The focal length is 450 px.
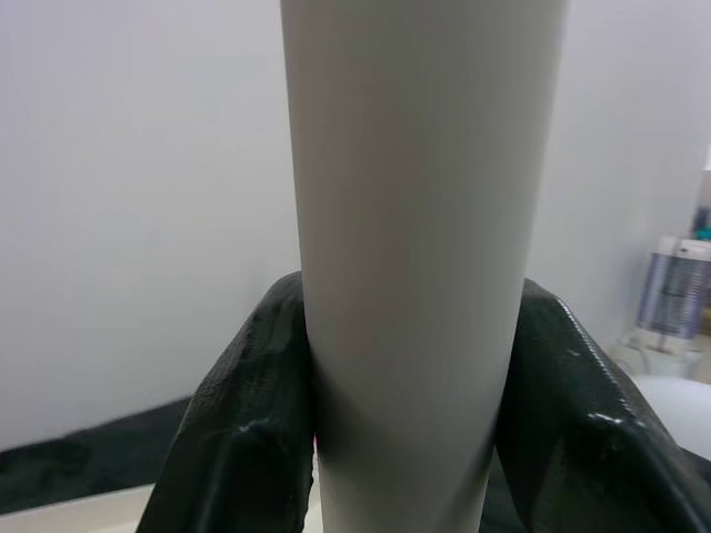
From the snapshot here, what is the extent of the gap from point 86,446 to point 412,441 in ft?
1.578

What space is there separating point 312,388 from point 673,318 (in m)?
1.282

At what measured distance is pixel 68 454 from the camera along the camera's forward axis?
42.4cm

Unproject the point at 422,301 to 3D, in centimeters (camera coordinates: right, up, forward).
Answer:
(0.8, -0.4, 5.6)

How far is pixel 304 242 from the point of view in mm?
62

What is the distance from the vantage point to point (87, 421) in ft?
1.401

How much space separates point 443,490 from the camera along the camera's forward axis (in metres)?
0.070

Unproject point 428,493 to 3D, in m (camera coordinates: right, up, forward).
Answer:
(0.010, -0.035, 0.070)

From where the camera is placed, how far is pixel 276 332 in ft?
0.220

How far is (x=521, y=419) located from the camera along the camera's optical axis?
0.214ft

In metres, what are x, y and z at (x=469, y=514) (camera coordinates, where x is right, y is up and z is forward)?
(0.018, -0.042, 0.076)

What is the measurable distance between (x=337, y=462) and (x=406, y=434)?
0.015 metres

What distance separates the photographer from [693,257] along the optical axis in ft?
3.482

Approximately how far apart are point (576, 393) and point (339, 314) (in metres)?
0.032

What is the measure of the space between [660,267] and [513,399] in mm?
1260

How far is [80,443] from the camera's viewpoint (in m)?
0.430

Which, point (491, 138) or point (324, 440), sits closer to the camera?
point (491, 138)

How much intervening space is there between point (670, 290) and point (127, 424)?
46.45 inches

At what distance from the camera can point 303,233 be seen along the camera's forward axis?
0.205ft
